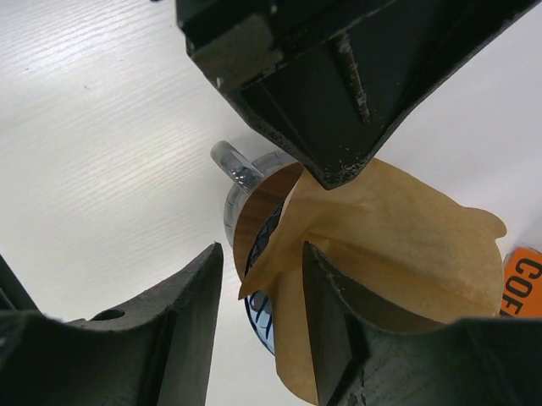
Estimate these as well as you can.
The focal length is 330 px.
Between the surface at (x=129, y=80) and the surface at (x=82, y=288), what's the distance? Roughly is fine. ~18 centimetres
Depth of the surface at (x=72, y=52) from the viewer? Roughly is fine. It's about 25 centimetres away.
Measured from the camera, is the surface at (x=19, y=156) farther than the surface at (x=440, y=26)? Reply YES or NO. YES
